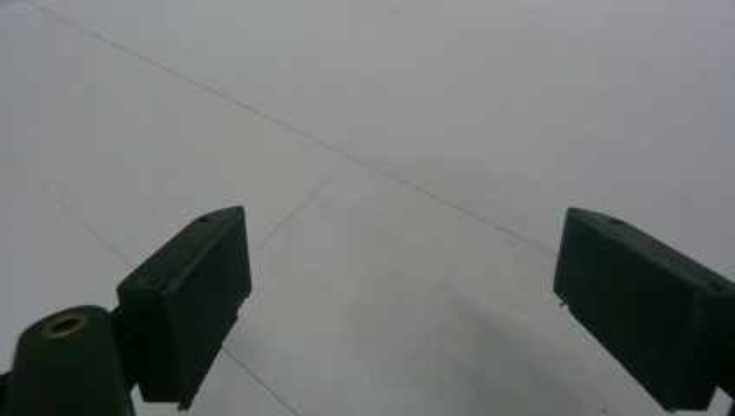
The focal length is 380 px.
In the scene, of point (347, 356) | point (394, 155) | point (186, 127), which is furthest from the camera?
point (186, 127)

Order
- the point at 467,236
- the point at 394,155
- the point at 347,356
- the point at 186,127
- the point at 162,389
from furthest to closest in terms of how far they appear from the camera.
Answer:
the point at 186,127 > the point at 394,155 > the point at 467,236 > the point at 347,356 > the point at 162,389

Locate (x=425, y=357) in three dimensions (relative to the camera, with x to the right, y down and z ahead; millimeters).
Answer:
(19, 47, 119)

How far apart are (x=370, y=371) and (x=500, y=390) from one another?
3.9 cm

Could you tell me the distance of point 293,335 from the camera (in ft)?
0.41

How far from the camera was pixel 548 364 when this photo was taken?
0.12 m

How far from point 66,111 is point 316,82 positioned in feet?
0.46

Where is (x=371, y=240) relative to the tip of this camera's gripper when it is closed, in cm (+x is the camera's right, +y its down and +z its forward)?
(-0.7, 0.6, 3.4)

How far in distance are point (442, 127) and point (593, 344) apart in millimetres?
110

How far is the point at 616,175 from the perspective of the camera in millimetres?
158

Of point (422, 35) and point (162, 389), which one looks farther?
point (422, 35)

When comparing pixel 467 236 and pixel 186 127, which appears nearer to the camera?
pixel 467 236

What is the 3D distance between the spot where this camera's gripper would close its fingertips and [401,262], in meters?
0.03

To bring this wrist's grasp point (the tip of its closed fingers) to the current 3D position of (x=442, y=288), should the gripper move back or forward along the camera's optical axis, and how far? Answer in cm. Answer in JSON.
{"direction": "forward", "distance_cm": 2.0}

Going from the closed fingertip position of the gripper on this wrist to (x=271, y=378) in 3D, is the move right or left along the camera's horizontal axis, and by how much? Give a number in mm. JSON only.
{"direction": "left", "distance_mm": 39}

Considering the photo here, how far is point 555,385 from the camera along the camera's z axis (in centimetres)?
11.1

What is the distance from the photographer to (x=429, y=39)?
9.17 inches

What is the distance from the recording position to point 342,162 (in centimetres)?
17.3

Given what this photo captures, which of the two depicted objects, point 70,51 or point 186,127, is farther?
point 70,51

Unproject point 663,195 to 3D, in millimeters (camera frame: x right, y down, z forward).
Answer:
(119, -5, 151)

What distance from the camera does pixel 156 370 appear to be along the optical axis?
2.57 inches

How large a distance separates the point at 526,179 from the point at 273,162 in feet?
0.37

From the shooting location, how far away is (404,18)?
0.25 meters

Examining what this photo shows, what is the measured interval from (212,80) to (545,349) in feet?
0.70

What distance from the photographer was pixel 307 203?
0.16m

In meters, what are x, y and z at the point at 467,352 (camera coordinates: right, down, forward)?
(0.032, 0.046, 0.119)

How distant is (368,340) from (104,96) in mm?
210
